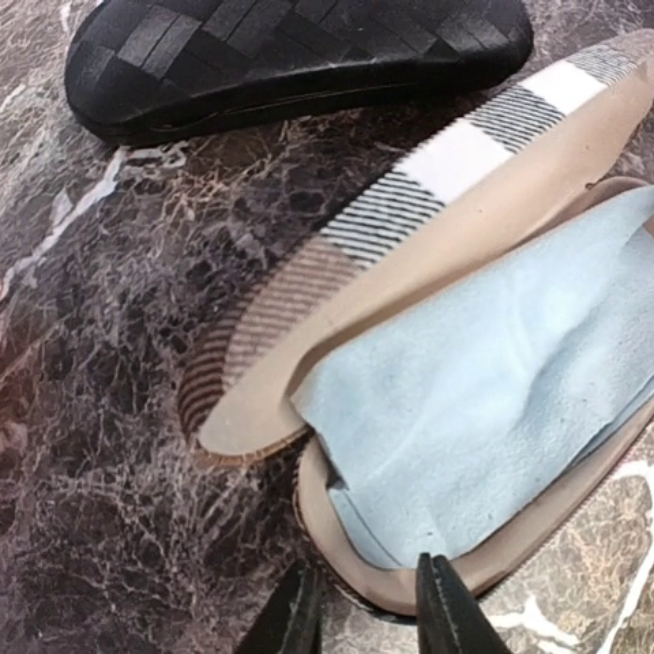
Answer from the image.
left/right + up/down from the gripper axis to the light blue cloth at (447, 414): Right: 2.0 centimeters, up: 2.0 centimeters
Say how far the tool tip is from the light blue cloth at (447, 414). 4.4 centimeters
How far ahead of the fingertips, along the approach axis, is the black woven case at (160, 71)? 6.9 centimeters
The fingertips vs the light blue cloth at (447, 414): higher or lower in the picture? Lower
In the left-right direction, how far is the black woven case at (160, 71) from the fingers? Left: 6.0 centimeters
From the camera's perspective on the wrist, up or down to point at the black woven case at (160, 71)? Up
